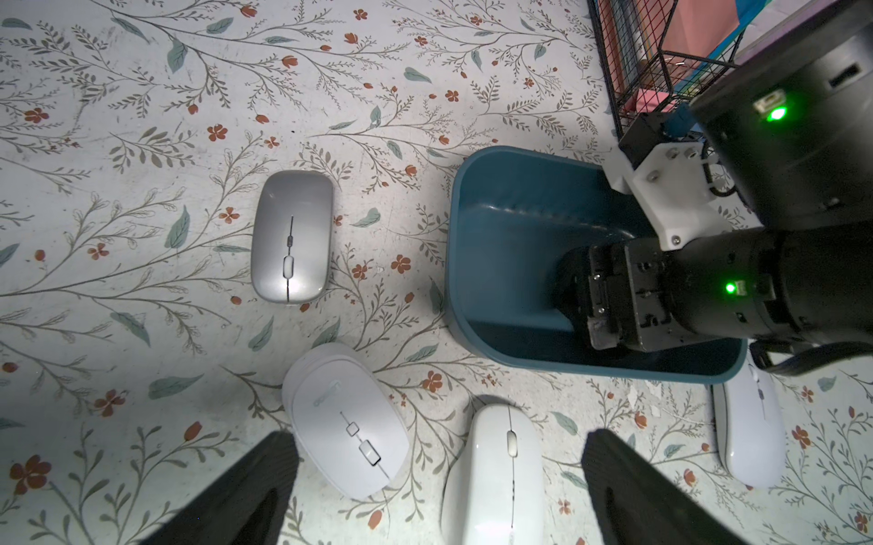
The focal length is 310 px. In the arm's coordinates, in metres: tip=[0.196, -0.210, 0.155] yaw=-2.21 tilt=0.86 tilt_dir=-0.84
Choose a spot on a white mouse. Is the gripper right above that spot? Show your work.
White mouse: pixel (750, 428)
Spot straight below the gripper: (395, 419)
Error right in the image ≈ 0.302 m
Error up in the image ≈ -0.011 m
Image right, in the arm's axes = (cos(yaw), sin(yaw)) = (cos(-2.21), sin(-2.21)) = (-0.597, -0.803)
Image up, in the arm's axes = (-sin(yaw), cos(yaw)) = (0.803, -0.597)
Move = error right · image right + error up · image up = 0.302 · (-0.597, -0.803) + (-0.011) · (0.803, -0.597) = (-0.189, -0.236) m
Target = tip + move = (0.196, -0.210) + (-0.189, -0.236) = (0.007, -0.446) m
Distance to move = √((-0.189)² + (-0.236)²) = 0.302 m
Lined up (within 0.02 m)? 0.302 ≥ 0.02, so no
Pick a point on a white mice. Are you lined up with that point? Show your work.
White mice: pixel (495, 492)
Spot straight below the gripper: (395, 419)
Error right in the image ≈ 0.065 m
Error up in the image ≈ -0.041 m
Image right, in the arm's axes = (cos(yaw), sin(yaw)) = (cos(-2.21), sin(-2.21)) = (-0.597, -0.803)
Image up, in the arm's axes = (-sin(yaw), cos(yaw)) = (0.803, -0.597)
Move = error right · image right + error up · image up = 0.065 · (-0.597, -0.803) + (-0.041) · (0.803, -0.597) = (-0.072, -0.028) m
Target = tip + move = (0.196, -0.210) + (-0.072, -0.028) = (0.124, -0.238) m
Distance to move = √((-0.072)² + (-0.028)²) = 0.077 m
Lined up (within 0.02 m)? 0.077 ≥ 0.02, so no
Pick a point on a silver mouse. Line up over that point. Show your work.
Silver mouse: pixel (295, 205)
Spot straight below the gripper: (395, 419)
Error right in the image ≈ -0.085 m
Error up in the image ≈ 0.145 m
Image right, in the arm's axes = (cos(yaw), sin(yaw)) = (cos(-2.21), sin(-2.21)) = (-0.597, -0.803)
Image up, in the arm's axes = (-sin(yaw), cos(yaw)) = (0.803, -0.597)
Move = error right · image right + error up · image up = -0.085 · (-0.597, -0.803) + 0.145 · (0.803, -0.597) = (0.167, -0.018) m
Target = tip + move = (0.196, -0.210) + (0.167, -0.018) = (0.363, -0.228) m
Distance to move = √(0.167² + (-0.018)²) = 0.168 m
Already lined up (within 0.02 m)? 0.168 ≥ 0.02, so no
